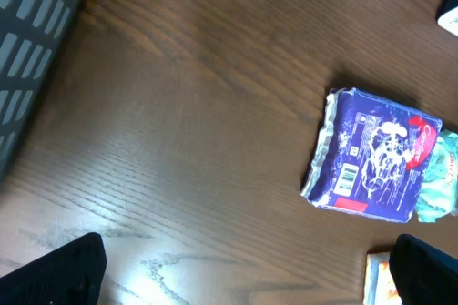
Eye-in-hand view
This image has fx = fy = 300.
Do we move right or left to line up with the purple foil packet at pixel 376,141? I'd say right.
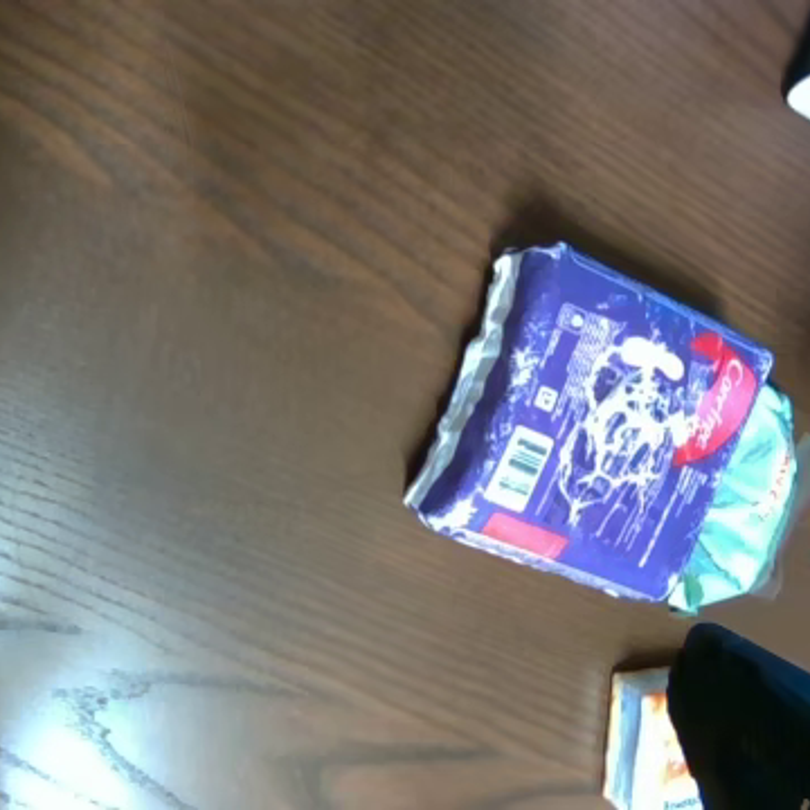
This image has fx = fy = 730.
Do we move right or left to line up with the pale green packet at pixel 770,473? I'd say right.
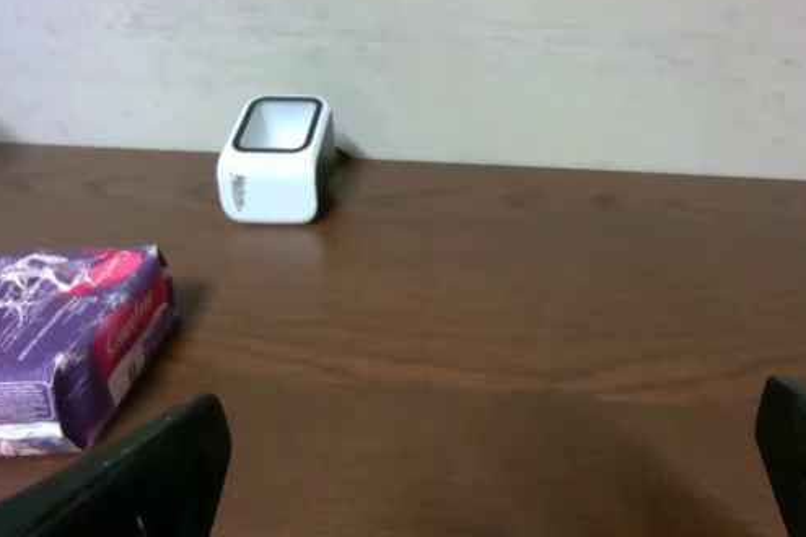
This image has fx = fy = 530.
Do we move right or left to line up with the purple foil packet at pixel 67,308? I'd say left.
